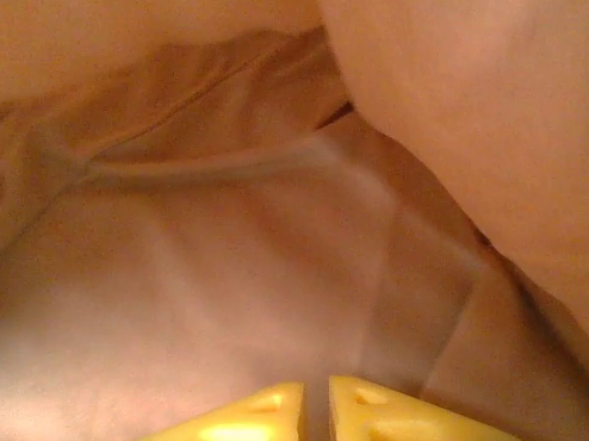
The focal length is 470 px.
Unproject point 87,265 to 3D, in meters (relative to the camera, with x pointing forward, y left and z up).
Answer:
(0.150, 0.066, -0.014)

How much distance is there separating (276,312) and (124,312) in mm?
46

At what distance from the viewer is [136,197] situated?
6.54 inches

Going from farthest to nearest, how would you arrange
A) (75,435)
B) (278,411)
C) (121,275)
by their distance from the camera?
(121,275), (75,435), (278,411)

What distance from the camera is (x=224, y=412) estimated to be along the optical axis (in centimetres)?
7.7

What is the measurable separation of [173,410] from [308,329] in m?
0.044

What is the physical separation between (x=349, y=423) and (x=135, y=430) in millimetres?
76

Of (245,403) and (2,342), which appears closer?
(245,403)

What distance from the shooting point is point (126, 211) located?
163mm

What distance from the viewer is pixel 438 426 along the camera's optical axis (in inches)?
2.74

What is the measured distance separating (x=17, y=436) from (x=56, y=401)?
11mm

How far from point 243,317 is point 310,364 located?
0.024 metres

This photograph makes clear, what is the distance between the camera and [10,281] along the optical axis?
0.145 m

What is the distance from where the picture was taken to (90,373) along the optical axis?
0.131 m

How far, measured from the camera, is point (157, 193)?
0.549 feet

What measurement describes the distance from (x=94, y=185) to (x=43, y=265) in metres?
0.034

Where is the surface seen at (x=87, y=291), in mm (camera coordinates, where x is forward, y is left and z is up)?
(145, 64, -22)

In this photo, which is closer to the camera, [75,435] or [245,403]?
[245,403]

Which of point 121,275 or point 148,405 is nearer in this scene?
point 148,405

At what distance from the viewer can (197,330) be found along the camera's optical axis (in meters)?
0.139

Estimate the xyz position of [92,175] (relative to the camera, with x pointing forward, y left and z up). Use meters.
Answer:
(0.169, 0.072, 0.016)

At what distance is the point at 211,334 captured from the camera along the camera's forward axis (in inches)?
5.47

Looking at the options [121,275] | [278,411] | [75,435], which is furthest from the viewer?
[121,275]
